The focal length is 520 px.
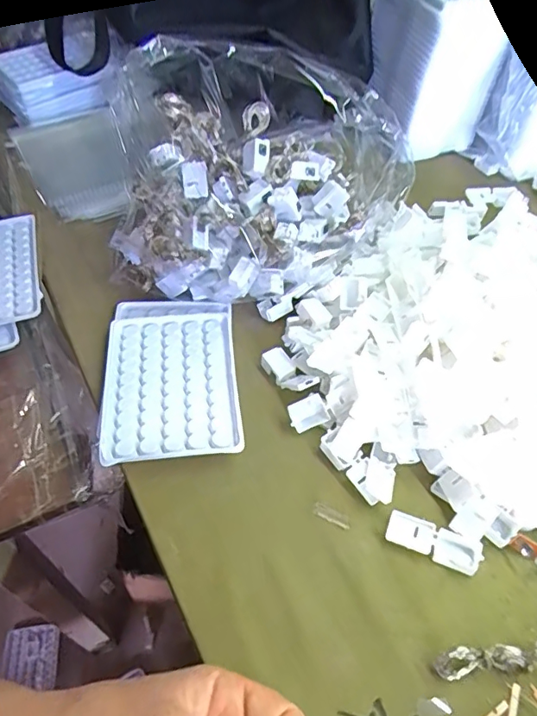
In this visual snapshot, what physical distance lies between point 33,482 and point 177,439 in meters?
0.127

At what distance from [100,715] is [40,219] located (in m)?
0.422

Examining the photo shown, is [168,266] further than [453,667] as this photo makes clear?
Yes

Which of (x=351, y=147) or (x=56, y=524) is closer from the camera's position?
(x=351, y=147)

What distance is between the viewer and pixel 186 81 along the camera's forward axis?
17.63 inches

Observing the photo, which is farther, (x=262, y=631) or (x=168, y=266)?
(x=168, y=266)

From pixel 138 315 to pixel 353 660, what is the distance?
0.937 ft

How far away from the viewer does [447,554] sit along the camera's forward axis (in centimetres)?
31.5

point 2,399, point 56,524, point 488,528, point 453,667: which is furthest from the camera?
point 56,524

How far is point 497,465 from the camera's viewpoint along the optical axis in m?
0.333

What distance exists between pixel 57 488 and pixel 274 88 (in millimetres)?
341

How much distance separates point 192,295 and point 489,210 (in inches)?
12.56

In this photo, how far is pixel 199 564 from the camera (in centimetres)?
31.5

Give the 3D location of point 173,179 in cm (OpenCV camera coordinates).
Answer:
(-7.0, -13.0, 37.6)

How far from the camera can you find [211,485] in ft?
1.113

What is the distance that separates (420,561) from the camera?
1.035 ft

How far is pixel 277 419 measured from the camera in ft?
1.225

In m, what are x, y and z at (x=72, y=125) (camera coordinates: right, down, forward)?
(-0.232, -0.274, 0.608)

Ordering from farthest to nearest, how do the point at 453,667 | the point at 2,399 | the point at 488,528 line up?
the point at 2,399, the point at 488,528, the point at 453,667

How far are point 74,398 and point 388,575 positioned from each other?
0.890 ft

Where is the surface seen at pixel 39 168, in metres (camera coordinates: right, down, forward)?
(-0.245, -0.203, 0.552)

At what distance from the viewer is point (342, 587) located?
30.5 cm

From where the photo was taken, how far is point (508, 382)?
349 mm
